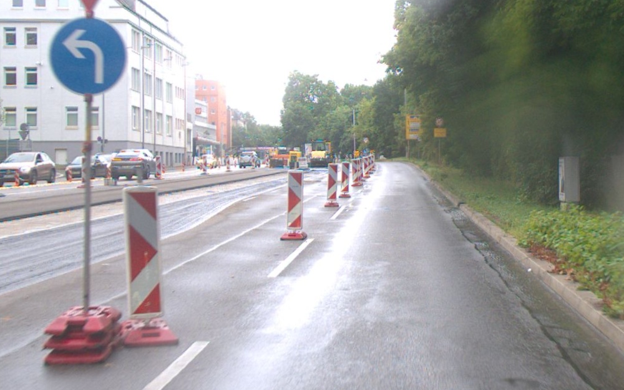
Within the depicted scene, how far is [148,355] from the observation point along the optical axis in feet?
27.9

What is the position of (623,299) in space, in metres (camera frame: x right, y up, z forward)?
(2.87, -0.93, 9.11)

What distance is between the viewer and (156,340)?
8.55m

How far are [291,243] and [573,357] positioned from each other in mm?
10210

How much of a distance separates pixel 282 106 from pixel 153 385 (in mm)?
12780

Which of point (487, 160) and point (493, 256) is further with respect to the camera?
point (487, 160)

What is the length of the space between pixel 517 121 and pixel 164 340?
68.5 feet

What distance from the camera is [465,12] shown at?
102 ft

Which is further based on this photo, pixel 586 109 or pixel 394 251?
pixel 586 109

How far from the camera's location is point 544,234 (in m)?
14.4

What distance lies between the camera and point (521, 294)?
1126cm

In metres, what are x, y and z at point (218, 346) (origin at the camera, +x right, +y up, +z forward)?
(-0.76, -1.19, 8.52)

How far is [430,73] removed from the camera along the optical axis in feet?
174

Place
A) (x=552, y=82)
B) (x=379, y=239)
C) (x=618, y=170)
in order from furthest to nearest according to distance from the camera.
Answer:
(x=618, y=170), (x=552, y=82), (x=379, y=239)

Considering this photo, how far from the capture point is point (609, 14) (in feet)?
65.6

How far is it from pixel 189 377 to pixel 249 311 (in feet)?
9.40

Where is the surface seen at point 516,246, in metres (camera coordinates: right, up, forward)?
(3.27, -0.78, 15.94)

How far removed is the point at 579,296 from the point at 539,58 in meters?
12.4

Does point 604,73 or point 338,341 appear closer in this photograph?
point 338,341

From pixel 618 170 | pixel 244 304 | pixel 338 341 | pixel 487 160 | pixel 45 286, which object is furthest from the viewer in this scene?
pixel 487 160

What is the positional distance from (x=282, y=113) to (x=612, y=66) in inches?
264

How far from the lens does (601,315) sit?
9.23 m

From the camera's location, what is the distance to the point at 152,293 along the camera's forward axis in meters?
8.89
